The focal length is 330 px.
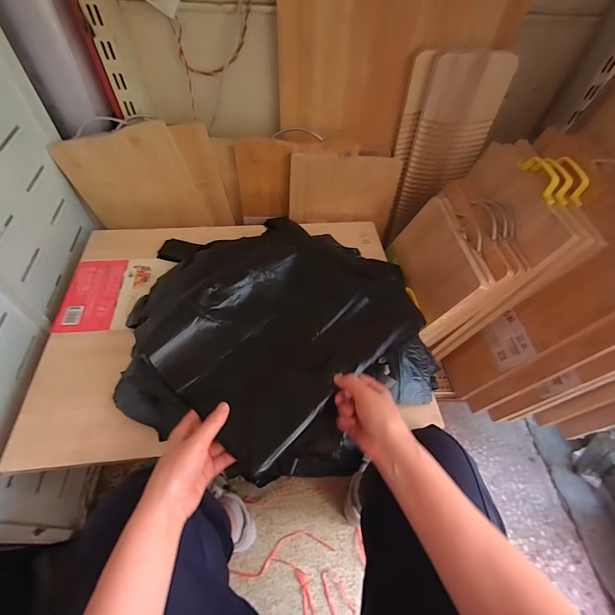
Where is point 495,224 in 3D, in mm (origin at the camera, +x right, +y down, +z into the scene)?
(347, -152, 608)

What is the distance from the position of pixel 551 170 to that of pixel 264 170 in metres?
0.556

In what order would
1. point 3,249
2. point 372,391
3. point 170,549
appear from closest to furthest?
point 170,549, point 372,391, point 3,249

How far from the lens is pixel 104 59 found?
0.611m

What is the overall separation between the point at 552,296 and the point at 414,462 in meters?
0.579

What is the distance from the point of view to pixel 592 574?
0.721 metres

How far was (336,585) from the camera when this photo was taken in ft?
2.306

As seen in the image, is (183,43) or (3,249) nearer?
(3,249)

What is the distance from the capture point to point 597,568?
0.732 m

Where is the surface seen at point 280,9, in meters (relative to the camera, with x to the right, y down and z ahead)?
(-0.049, -0.539, 0.596)

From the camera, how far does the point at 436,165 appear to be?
75.2cm

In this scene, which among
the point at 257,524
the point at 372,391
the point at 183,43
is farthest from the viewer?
the point at 257,524

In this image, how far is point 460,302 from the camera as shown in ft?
1.983

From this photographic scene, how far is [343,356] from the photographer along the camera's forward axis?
478 mm

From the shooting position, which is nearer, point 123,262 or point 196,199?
point 123,262

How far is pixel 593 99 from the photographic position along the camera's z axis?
0.669m

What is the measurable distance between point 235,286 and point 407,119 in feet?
1.732

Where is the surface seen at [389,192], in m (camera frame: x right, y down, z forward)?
(0.192, -0.269, 0.771)

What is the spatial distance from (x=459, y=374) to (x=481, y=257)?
0.325 meters

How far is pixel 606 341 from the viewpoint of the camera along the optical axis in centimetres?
56.2

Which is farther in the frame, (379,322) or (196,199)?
(196,199)

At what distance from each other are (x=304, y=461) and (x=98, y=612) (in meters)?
0.244

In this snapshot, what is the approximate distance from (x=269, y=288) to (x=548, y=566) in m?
0.871
